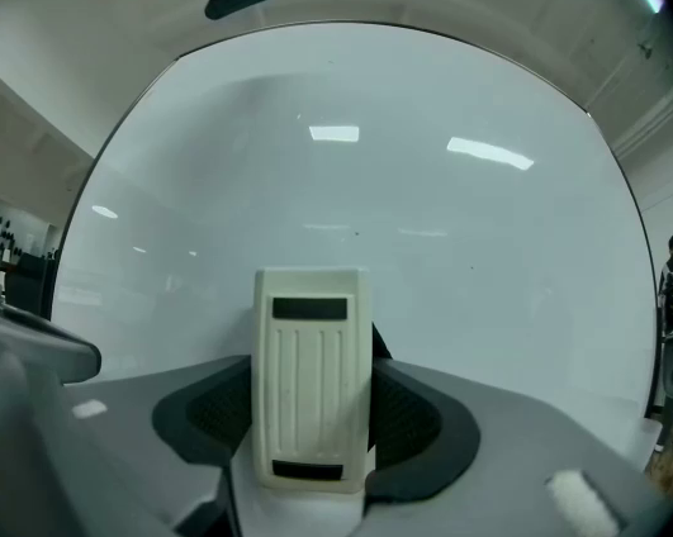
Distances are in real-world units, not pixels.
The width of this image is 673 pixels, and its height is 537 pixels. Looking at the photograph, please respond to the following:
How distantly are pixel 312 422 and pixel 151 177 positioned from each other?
0.30m

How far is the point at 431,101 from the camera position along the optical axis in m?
0.20

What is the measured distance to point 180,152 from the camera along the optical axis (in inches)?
6.65

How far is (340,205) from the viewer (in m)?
0.17

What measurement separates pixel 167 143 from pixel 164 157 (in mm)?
28

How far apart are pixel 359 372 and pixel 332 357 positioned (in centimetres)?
1.4

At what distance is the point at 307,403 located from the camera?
0.07 meters

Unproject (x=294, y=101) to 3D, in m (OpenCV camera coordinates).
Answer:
(-0.046, -0.206, 0.187)

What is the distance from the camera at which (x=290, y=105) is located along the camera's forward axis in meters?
0.19

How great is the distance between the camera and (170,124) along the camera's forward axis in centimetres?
18.0

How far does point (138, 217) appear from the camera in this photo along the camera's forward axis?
0.15 metres

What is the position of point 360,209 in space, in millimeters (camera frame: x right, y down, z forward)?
(22, -53, 169)

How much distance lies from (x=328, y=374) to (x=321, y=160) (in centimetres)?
18.3

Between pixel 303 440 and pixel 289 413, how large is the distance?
1.5 centimetres

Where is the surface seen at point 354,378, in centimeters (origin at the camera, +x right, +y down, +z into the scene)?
(0.9, 4.8, 7.9)

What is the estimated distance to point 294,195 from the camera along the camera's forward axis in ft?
0.55

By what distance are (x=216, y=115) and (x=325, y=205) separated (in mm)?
204

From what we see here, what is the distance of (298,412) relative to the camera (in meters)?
0.07
